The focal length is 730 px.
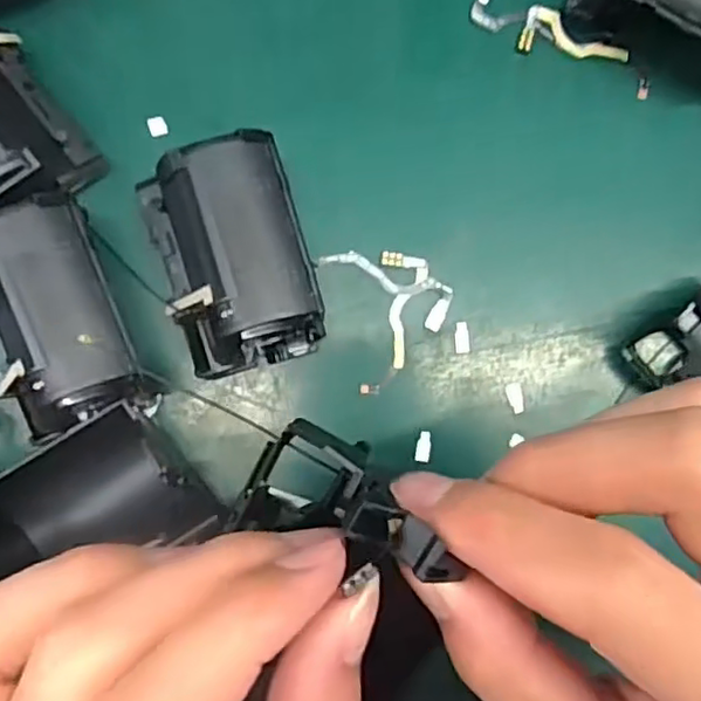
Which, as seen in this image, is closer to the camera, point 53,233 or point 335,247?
point 53,233

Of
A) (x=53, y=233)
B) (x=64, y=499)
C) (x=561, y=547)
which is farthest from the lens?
(x=64, y=499)

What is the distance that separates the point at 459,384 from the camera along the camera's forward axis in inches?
10.85

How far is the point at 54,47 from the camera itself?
273mm

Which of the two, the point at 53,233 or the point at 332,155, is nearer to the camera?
the point at 53,233

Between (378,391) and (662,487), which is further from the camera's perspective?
(378,391)

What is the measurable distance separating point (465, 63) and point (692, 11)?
0.079 meters

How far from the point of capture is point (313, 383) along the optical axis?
0.902 ft

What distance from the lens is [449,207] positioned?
286mm

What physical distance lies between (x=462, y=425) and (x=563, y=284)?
68mm

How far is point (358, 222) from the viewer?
0.927 ft

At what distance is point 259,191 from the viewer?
241 mm

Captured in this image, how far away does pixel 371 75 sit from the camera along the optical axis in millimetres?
287

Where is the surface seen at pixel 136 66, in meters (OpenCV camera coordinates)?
(-0.075, -0.100, 0.279)

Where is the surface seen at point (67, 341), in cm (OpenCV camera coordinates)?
(-8.6, -0.2, 23.2)

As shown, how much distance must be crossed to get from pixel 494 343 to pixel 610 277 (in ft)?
0.178

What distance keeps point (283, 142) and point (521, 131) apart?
0.091 metres

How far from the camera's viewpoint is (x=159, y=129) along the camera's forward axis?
10.94 inches

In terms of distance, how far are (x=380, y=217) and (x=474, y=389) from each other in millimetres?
74

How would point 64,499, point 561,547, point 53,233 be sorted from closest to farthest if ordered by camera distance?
point 561,547 → point 53,233 → point 64,499

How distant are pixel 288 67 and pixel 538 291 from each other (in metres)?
0.125

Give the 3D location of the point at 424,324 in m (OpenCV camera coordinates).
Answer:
(0.028, -0.009, 0.276)

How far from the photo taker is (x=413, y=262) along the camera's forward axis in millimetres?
277
